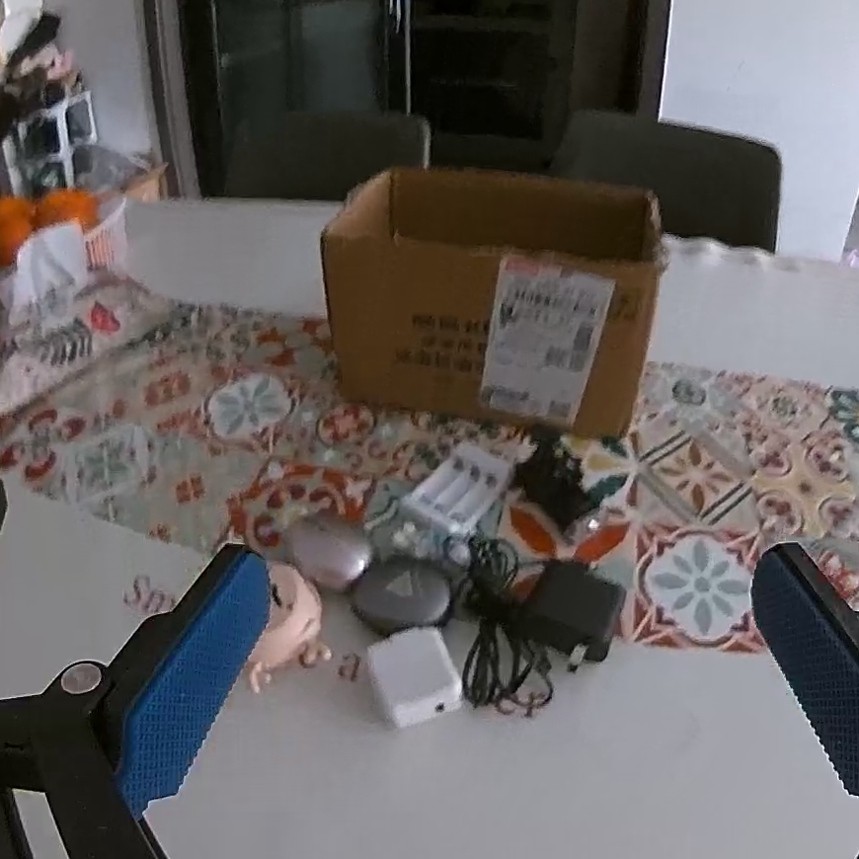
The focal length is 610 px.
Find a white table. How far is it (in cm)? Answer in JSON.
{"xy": [601, 834], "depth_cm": 24.1}
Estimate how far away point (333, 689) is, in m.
0.301
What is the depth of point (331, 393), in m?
0.504
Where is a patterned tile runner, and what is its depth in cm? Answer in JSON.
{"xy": [799, 489], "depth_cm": 43.2}
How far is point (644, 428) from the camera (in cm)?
48.6
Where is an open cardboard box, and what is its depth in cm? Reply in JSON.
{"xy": [463, 331], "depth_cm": 42.1}
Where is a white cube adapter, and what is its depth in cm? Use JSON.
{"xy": [411, 678], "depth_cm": 28.2}
